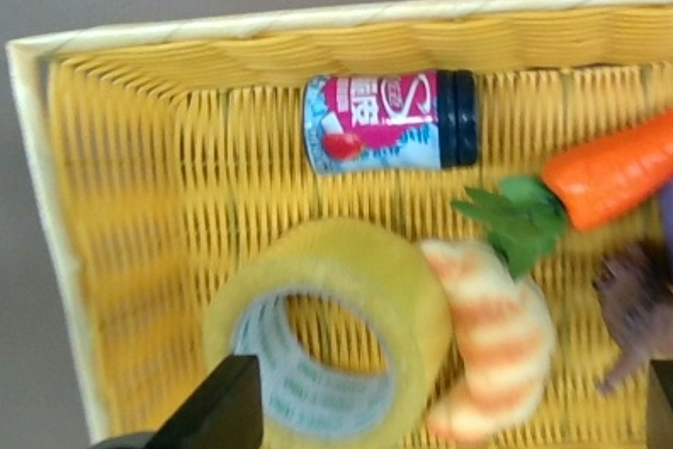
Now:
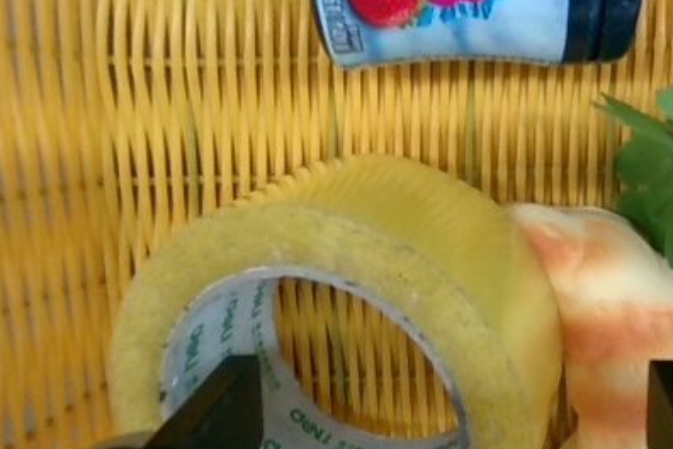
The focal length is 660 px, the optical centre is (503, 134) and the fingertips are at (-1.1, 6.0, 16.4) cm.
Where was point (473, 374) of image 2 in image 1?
[394, 341]
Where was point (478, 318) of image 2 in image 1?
[396, 313]
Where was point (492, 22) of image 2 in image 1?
[400, 157]
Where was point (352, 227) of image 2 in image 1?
[330, 268]
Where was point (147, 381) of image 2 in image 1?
[221, 349]
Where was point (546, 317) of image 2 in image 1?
[438, 307]
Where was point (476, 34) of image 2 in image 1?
[393, 161]
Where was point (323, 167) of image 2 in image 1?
[312, 229]
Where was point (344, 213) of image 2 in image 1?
[326, 260]
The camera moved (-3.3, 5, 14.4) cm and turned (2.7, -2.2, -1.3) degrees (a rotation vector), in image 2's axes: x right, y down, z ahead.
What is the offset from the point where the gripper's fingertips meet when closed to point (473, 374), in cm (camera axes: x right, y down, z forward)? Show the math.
Match in image 1: (394, 341)
Lens distortion: small
Corrected for the turn = (394, 341) rotated by (-2.7, 2.2, 1.3) degrees = (413, 372)
Shift in x = 413 − 473 = -60 px
Pixels from centre = 413 − 503 = -90 px
Depth = (focal length × move right − pixels from centre × move ahead) ÷ shift = (660 × (-3.3) − (-90) × 14.4) ÷ (-60) = (-2178 − (-1296)) ÷ (-60) = -882 ÷ (-60) = 14.7 cm
Right of the camera = (x − centre x) × depth ÷ focal length = (473 − 503) × 14.7 ÷ 660 = -0.7 cm
Down from the camera = (y − centre y) × depth ÷ focal length = (374 − 134) × 14.7 ÷ 660 = 5.3 cm
Offset = (right, down, depth) − fingertips = (-0.7, 5.3, 14.7) − (-1.1, 6.0, 16.4) = (0.4, -0.7, -1.7) cm
Between the fingers? yes
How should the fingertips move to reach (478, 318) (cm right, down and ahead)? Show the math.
Match in image 1: (396, 313)
Lens distortion: small
Corrected for the turn = (396, 313) rotated by (-2.7, 2.2, 1.3) degrees = (416, 344)
Shift in x = 416 − 478 = -62 px
Pixels from centre = 416 − 503 = -87 px
Depth = (focal length × move right − pixels from centre × move ahead) ÷ shift = (660 × (-3.3) − (-87) × 14.4) ÷ (-62) = (-2178 − (-1252.8)) ÷ (-62) = -925.2 ÷ (-62) = 14.9 cm
Right of the camera = (x − centre x) × depth ÷ focal length = (478 − 503) × 14.9 ÷ 660 = -0.6 cm
Down from the camera = (y − centre y) × depth ÷ focal length = (318 − 134) × 14.9 ÷ 660 = 4.2 cm
Offset = (right, down, depth) − fingertips = (-0.6, 4.2, 14.9) − (-1.1, 6.0, 16.4) = (0.5, -1.8, -1.5) cm
Between the fingers? no
